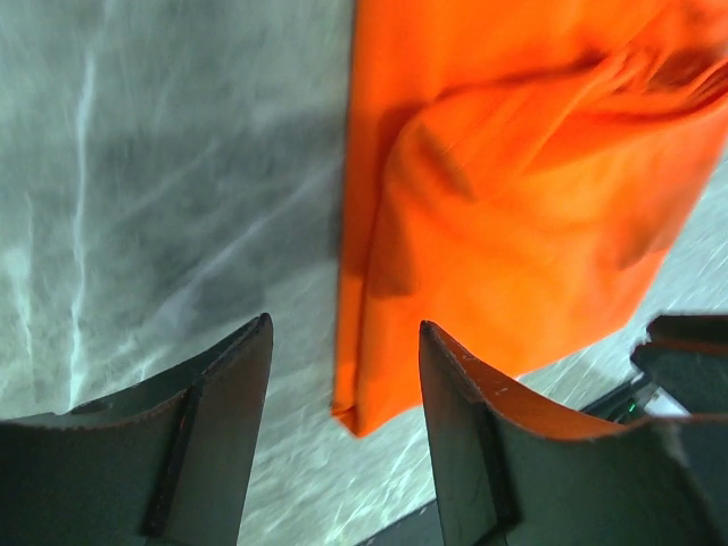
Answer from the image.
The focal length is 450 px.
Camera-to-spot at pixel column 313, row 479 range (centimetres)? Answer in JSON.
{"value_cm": 24.7}
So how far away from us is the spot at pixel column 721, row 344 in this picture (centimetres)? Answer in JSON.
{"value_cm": 19.1}
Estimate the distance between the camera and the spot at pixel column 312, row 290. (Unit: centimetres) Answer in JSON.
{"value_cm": 16.9}
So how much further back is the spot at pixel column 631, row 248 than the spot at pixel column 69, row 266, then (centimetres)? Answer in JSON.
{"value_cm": 12.5}
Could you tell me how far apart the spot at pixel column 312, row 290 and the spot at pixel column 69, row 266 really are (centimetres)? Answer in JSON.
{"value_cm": 7.9}
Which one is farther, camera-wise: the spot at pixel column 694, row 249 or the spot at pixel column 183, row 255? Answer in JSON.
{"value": "spot at pixel column 694, row 249"}
